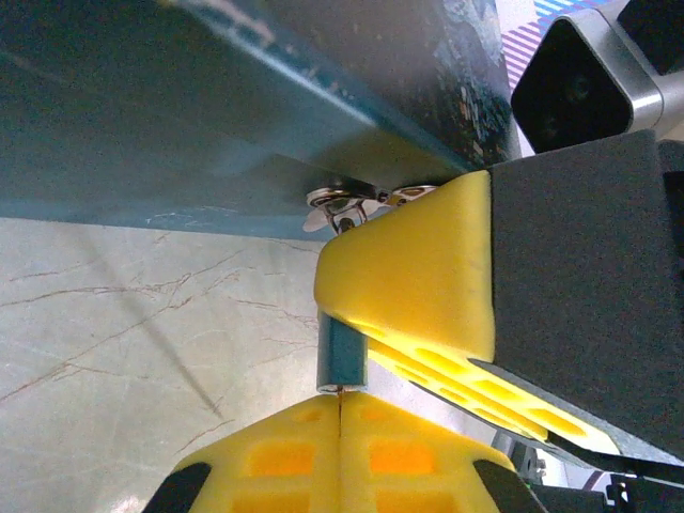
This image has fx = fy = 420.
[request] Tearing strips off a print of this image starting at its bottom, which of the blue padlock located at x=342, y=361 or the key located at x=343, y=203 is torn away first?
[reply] the blue padlock
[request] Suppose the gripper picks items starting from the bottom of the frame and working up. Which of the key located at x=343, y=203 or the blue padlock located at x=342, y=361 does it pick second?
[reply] the key
